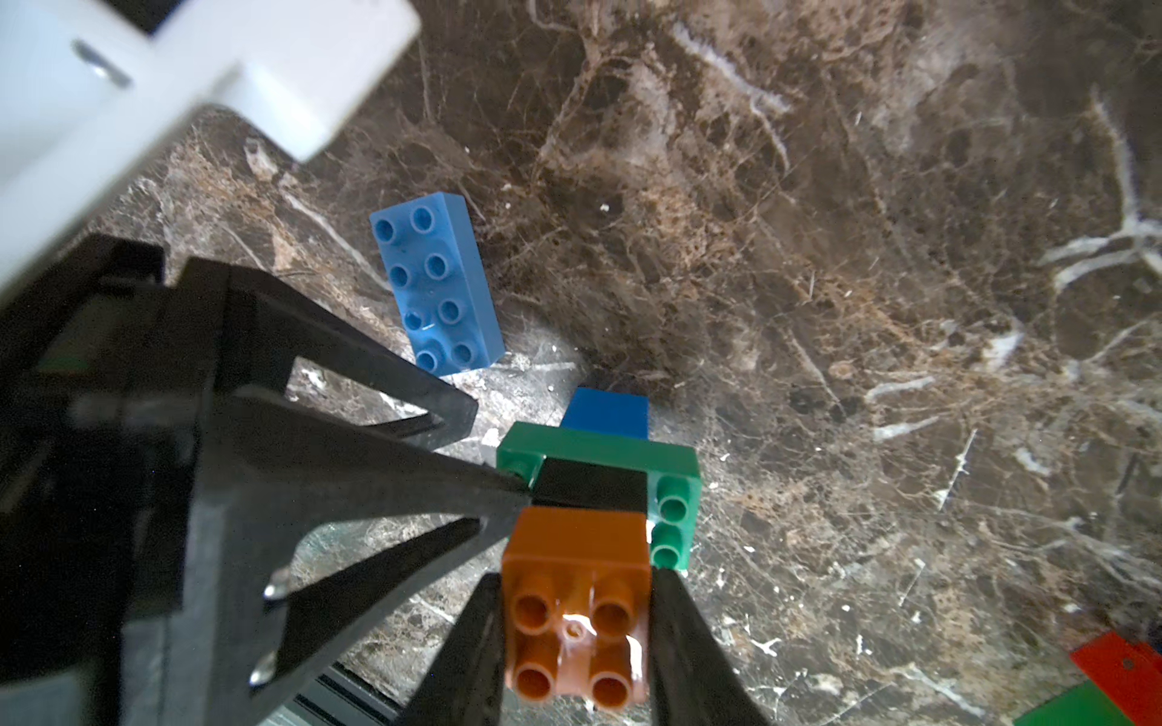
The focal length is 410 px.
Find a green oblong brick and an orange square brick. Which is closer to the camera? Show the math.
Green oblong brick: pixel (676, 501), depth ≈ 12.3 cm
Orange square brick: pixel (576, 565), depth ≈ 8.4 cm
Compare the depths: 8.4 < 12.3
Closer: orange square brick
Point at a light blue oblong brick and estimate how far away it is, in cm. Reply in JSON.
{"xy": [437, 282], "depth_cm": 16.0}
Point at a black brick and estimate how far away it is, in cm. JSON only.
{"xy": [592, 485], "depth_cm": 11.4}
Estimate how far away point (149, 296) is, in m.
0.085
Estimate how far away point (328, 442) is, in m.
0.076
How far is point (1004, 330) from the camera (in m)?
0.148
